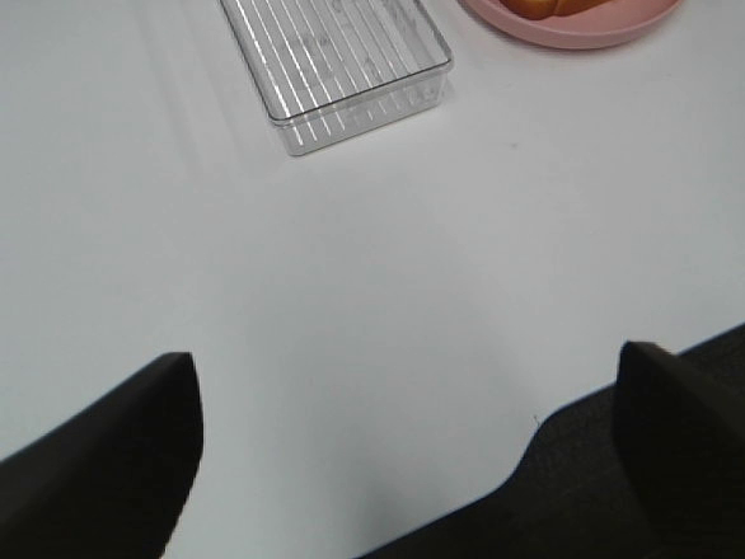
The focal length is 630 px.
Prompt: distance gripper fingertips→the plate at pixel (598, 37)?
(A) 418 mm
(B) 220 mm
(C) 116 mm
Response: (A)

